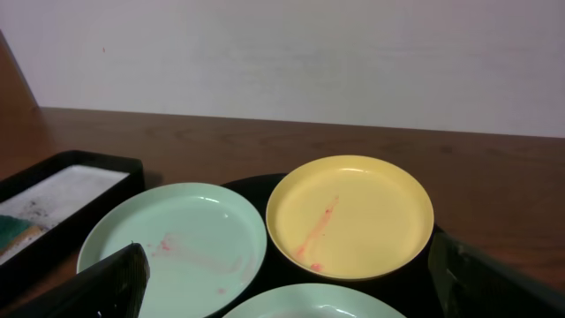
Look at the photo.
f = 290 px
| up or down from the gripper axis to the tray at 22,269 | Down |
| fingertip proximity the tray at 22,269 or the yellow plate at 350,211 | The yellow plate |
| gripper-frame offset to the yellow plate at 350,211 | Right by 8.1 cm / down by 12.7 cm / forward by 21.1 cm |
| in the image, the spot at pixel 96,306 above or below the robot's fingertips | Below |
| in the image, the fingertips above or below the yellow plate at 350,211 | Below |
